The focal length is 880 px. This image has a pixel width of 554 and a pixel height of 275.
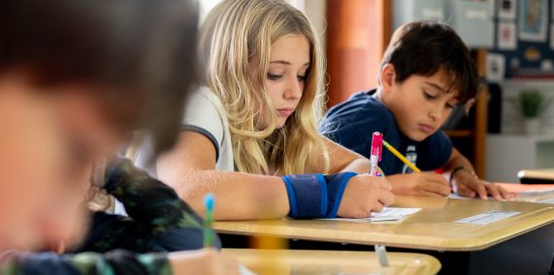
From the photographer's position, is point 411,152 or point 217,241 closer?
point 217,241

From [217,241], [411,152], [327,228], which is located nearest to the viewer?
[217,241]

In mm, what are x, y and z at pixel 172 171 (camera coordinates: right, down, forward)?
(-191, 63, 1588)

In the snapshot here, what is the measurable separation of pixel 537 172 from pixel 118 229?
1966 millimetres

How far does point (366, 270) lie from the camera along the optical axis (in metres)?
1.14

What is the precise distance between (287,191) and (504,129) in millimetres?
4004

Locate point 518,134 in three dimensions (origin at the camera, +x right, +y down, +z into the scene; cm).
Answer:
(145, -2, 528)

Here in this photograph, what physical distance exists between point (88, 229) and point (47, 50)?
1030 mm

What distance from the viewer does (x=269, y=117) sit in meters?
1.93

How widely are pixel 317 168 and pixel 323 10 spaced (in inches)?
94.1

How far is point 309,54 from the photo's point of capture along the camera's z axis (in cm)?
202

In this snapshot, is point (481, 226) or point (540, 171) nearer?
point (481, 226)

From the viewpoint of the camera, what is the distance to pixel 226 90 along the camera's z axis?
192 cm

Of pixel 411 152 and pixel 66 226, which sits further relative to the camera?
pixel 411 152

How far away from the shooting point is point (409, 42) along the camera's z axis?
2.69m

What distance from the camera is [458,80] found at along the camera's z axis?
8.62 ft

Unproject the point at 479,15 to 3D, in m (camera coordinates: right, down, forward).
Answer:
(1.05, -0.63, 4.58)

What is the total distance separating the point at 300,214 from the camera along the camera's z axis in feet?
5.44

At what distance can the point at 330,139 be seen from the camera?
7.90 ft

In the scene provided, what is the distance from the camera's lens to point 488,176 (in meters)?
5.11

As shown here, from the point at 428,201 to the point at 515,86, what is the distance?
357 centimetres

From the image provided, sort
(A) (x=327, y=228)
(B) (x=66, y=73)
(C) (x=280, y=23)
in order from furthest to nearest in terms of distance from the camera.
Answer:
(C) (x=280, y=23) → (A) (x=327, y=228) → (B) (x=66, y=73)

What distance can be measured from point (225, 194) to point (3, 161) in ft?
4.54
